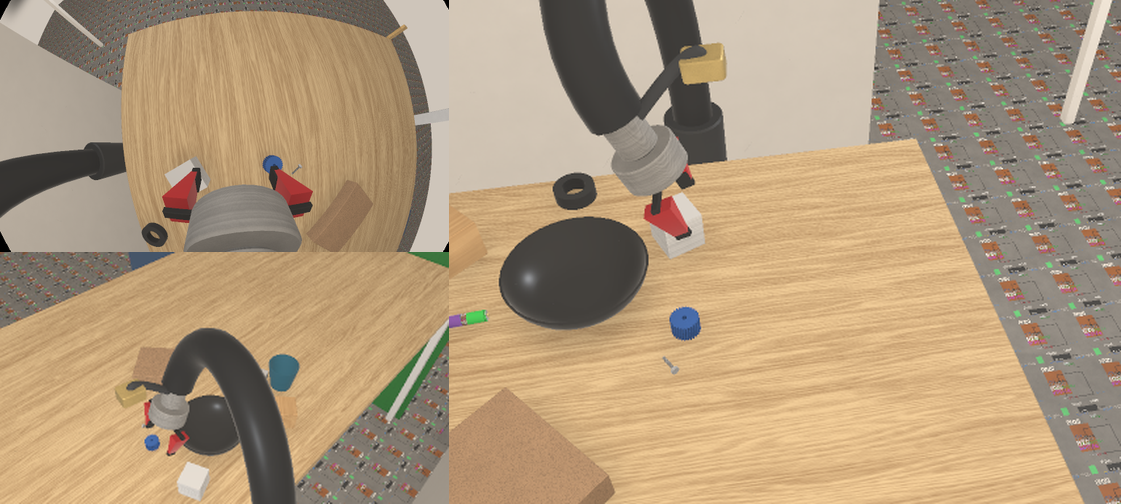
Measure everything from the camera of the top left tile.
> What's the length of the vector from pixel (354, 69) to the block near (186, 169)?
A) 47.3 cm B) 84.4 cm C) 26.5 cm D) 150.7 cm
A
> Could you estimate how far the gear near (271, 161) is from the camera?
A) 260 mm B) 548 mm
A
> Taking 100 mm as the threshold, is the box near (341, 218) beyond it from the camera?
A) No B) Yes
B
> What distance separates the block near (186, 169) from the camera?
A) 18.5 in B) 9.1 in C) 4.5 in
B
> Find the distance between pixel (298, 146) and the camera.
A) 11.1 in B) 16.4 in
A
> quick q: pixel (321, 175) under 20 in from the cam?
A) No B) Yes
B
